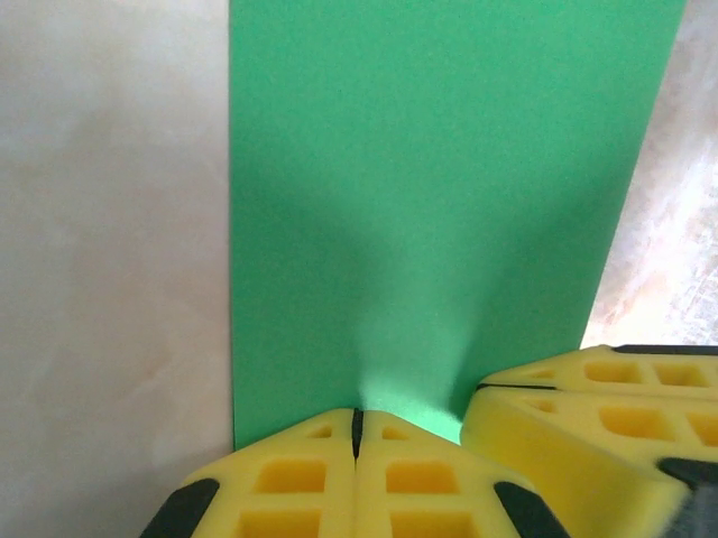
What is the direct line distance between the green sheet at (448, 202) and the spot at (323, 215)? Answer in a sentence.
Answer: I get 27 millimeters.
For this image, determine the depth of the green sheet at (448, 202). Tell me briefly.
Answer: Approximately 83 millimeters.
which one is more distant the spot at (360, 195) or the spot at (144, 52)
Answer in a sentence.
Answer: The spot at (360, 195) is the farther one.
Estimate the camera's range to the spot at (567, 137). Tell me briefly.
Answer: 89 millimeters or so.
